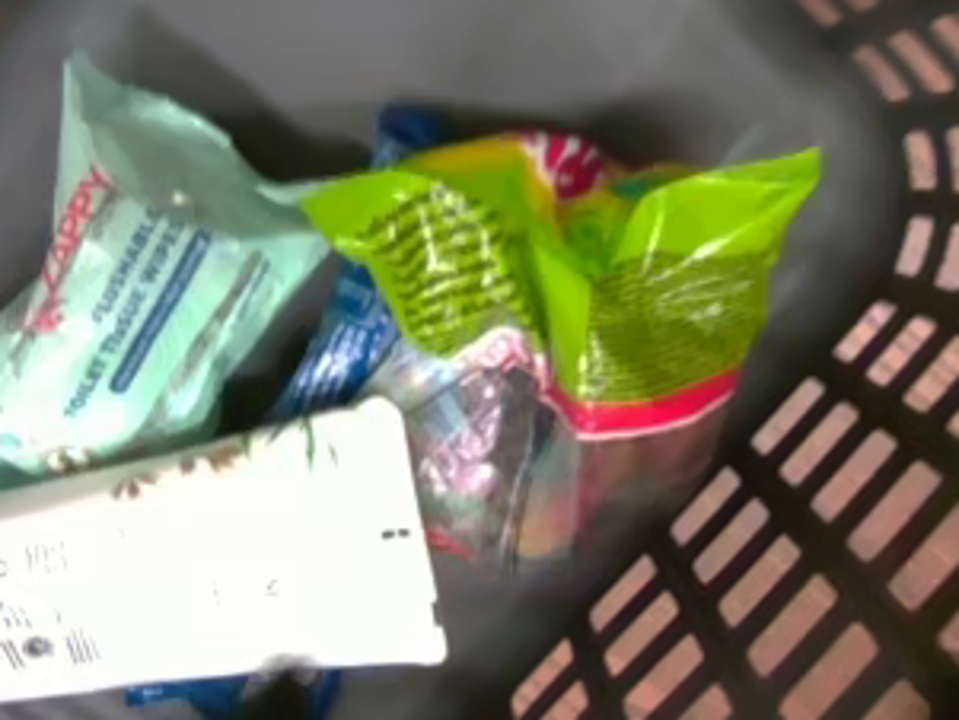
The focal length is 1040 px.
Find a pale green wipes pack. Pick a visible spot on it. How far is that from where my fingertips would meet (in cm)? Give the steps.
Where the fingertips would meet: pixel (596, 707), depth ≈ 9.5 cm
Pale green wipes pack: pixel (81, 383), depth ≈ 27.4 cm
Forward = object depth − fingertip depth = 27.4 − 9.5 = 17.9 cm
Right of the fingertips ≈ -13.9 cm
Down from the fingertips ≈ -2.2 cm
Total distance = √(forward² + right² + down²) = √(17.9² + (-13.9)² + (-2.2)²) = 22.8 cm
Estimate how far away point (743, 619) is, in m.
0.256
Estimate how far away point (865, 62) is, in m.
0.286
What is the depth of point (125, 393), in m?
0.278
